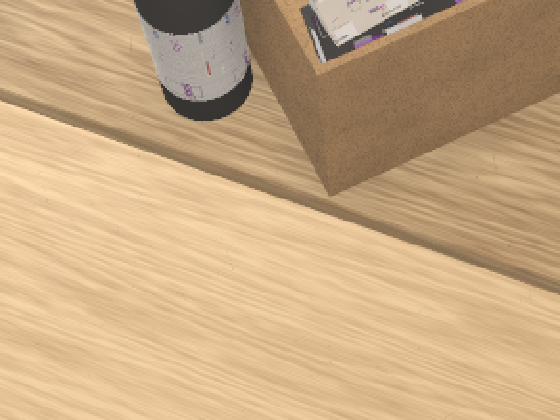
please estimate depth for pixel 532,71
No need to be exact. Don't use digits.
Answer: one thousand one hundred sixty-five millimetres
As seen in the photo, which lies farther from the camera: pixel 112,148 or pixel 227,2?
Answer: pixel 112,148
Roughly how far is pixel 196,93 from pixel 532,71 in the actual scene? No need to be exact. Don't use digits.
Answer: two hundred ninety-eight millimetres
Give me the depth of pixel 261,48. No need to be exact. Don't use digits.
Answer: one thousand two hundred three millimetres
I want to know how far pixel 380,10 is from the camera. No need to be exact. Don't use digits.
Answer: one thousand one hundred forty-seven millimetres
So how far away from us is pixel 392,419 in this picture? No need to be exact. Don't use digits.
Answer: one thousand eight hundred fifty-eight millimetres
